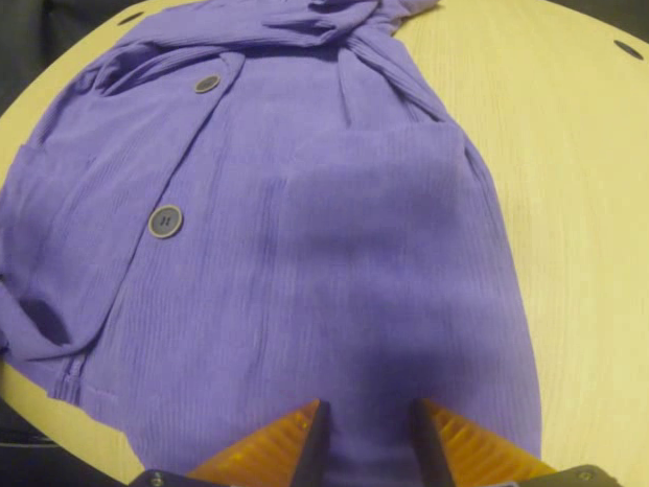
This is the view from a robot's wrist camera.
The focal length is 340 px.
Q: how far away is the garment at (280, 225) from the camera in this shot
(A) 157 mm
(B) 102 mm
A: (A)
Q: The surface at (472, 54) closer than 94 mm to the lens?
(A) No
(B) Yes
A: (A)
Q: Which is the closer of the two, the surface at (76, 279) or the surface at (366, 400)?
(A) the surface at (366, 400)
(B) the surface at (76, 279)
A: (A)
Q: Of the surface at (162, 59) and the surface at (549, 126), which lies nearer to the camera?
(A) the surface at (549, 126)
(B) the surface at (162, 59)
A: (A)
